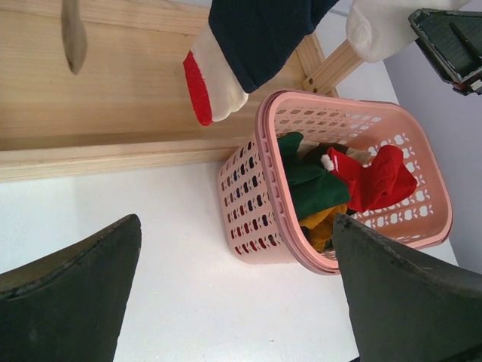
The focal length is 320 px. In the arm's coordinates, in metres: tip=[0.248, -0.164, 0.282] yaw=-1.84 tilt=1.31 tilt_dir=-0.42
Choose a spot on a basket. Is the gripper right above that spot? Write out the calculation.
Basket: at (363, 124)
Going straight down, the gripper lands at: (121, 277)
Gap right in the image ≈ 0.292 m
Gap up in the image ≈ 0.220 m
Image right, in the arm's axes = (cos(yaw), sin(yaw)) = (cos(-1.84), sin(-1.84)) = (-0.266, -0.964)
Image up, in the arm's axes = (-sin(yaw), cos(yaw)) = (0.964, -0.266)
Move = gap right * image right + gap up * image up = 0.292 * (-0.266, -0.964) + 0.220 * (0.964, -0.266) = (0.134, -0.340) m
Goal = tip + move = (0.248, -0.164) + (0.134, -0.340) = (0.382, -0.504) m
Length of the move = sqrt(0.134^2 + (-0.340)^2) = 0.365 m
Lined up (within 0.02 m)? 0.365 >= 0.02, so no
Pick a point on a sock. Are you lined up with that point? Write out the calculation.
Sock: at (380, 33)
Going straight down, the gripper lands at: (121, 277)
Gap right in the image ≈ 0.203 m
Gap up in the image ≈ 0.251 m
Image right, in the arm's axes = (cos(yaw), sin(yaw)) = (cos(-1.84), sin(-1.84)) = (-0.266, -0.964)
Image up, in the arm's axes = (-sin(yaw), cos(yaw)) = (0.964, -0.266)
Move = gap right * image right + gap up * image up = 0.203 * (-0.266, -0.964) + 0.251 * (0.964, -0.266) = (0.188, -0.262) m
Goal = tip + move = (0.248, -0.164) + (0.188, -0.262) = (0.436, -0.426) m
Length of the move = sqrt(0.188^2 + (-0.262)^2) = 0.322 m
Lined up (within 0.02 m)? 0.322 >= 0.02, so no
